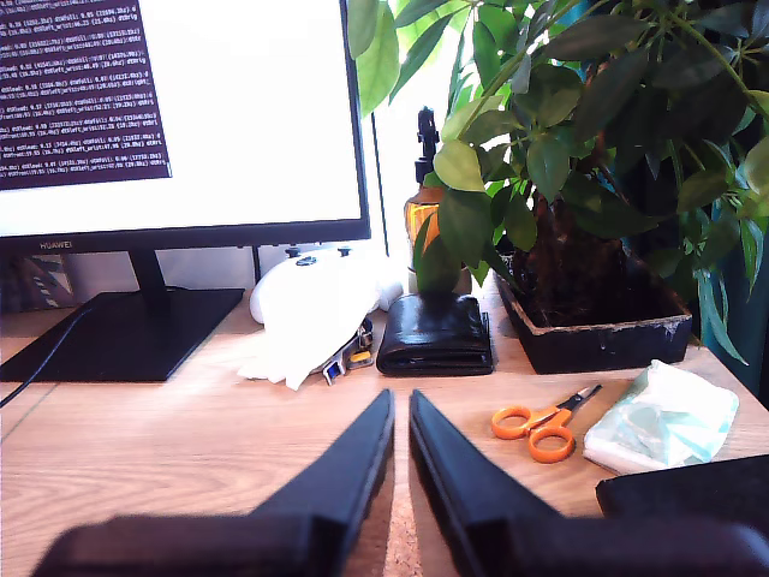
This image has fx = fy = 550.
1. Give your best guess for how wide the black wallet is. (Unit: millimeters) Answer in JSON.
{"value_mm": 88}
2. For the black wallet and the tissue pack, which is farther from the camera? Answer in JSON.
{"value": "black wallet"}
3. Estimate, in the real 3D scene, the distance from the potted plant seen at (577, 290) to the tissue pack seen at (661, 415). (Unit: millimeters) Answer in JSON.
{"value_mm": 179}
